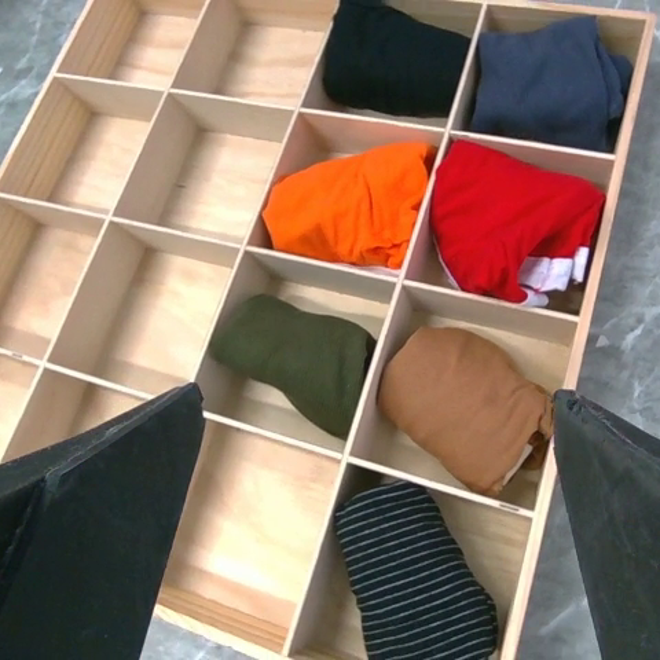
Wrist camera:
Does the hand's line of travel pass the orange cloth at (343, 205) at a distance of 5 centimeters or less? Reply YES or NO. -> NO.
sideways offset the wooden tray at (116, 250) vs gripper
Tell me briefly. -> Close to 19.8 centimeters to the left.
Do you need to move left to be aligned with the brown cloth roll at (459, 399)? Reply YES or NO. -> NO.
Along the approach direction, how far must the gripper still advance to reach the wooden tray at (116, 250)? Tell me briefly. -> Looks like 23.7 centimeters.
